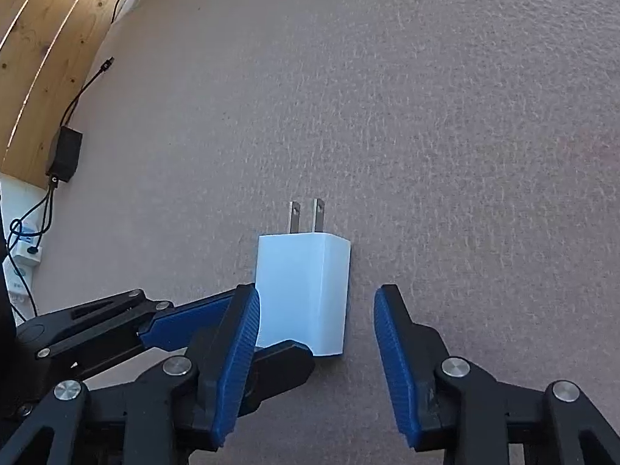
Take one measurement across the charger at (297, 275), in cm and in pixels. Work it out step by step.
Actual size ≈ 3.6 cm
Edge pixels: (256, 273), (348, 279)
Apparent size = sqrt((348 - 256)^2 + (279 - 273)^2) = 92 px
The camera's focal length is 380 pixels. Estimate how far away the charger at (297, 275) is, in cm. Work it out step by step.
Depth = focal length * actual size / apparent size = 380 * 3.6 / 92 = 14.9 cm
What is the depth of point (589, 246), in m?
0.10
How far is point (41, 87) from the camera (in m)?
0.49
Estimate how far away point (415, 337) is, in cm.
8.9
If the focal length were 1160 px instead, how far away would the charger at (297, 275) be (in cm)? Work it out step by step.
Depth = focal length * actual size / apparent size = 1160 * 3.6 / 92 = 45.4 cm
